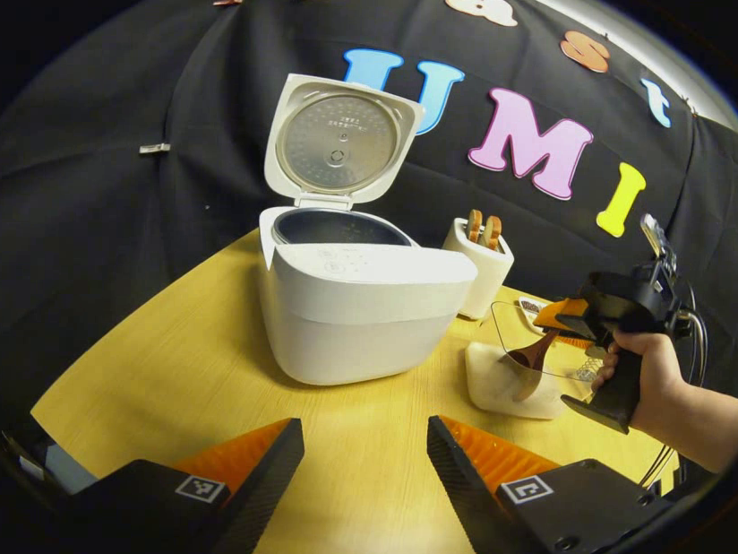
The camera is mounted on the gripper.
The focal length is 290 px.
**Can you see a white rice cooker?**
yes

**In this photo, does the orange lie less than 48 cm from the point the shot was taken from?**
This image doesn't seem to have an orange in it.

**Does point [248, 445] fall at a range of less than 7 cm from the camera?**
no

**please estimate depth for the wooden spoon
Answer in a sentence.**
The wooden spoon sits about 36.9 cm away.

